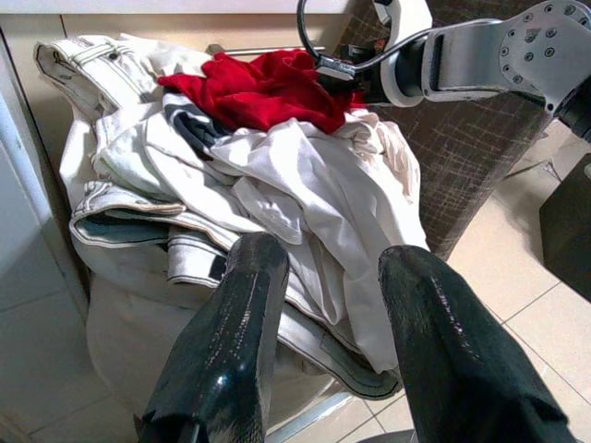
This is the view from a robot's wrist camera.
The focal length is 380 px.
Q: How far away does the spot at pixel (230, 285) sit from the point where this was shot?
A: roughly 7.3 centimeters
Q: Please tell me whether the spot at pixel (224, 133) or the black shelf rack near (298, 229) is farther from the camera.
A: This image doesn't seem to have a black shelf rack in it.
